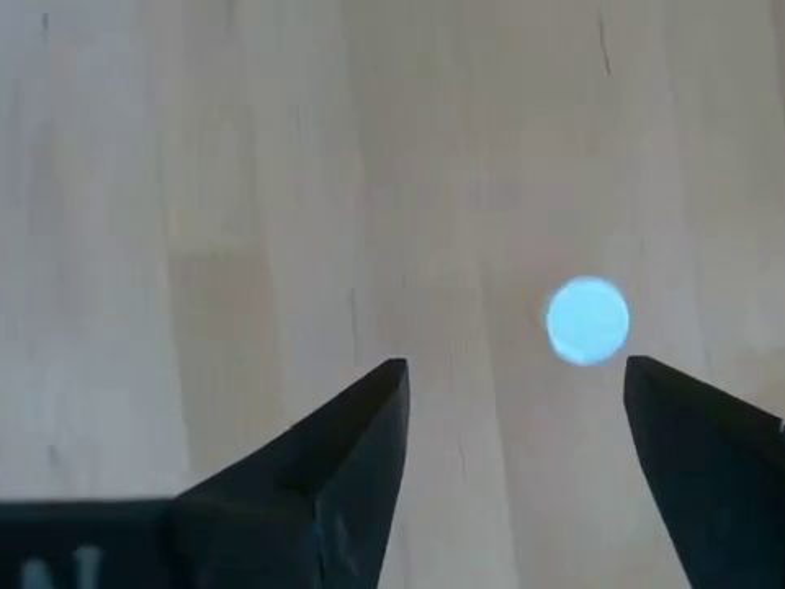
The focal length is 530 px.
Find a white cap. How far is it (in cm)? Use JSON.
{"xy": [589, 319], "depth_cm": 16.7}
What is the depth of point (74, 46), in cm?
24.5
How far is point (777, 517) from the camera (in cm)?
6.2
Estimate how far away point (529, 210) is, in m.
0.236
